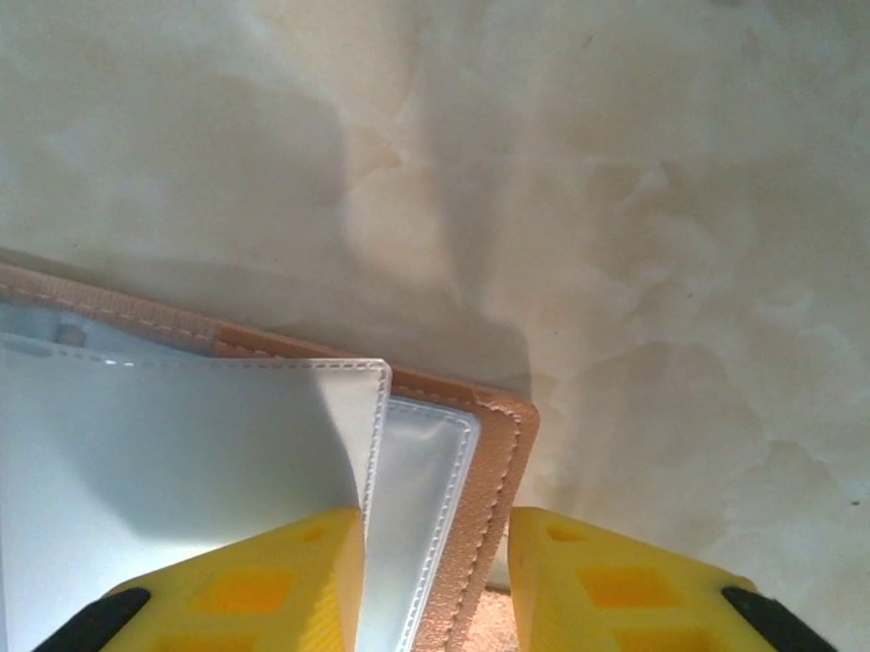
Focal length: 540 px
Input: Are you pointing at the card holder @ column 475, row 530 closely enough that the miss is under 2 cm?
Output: yes
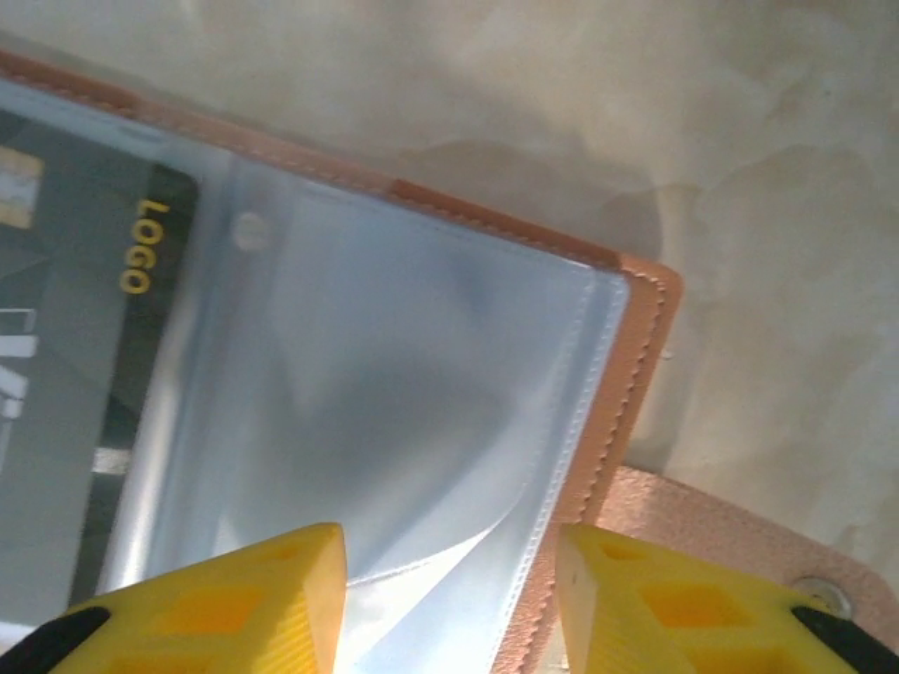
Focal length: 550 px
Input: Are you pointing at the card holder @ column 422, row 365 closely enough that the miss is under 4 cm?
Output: yes
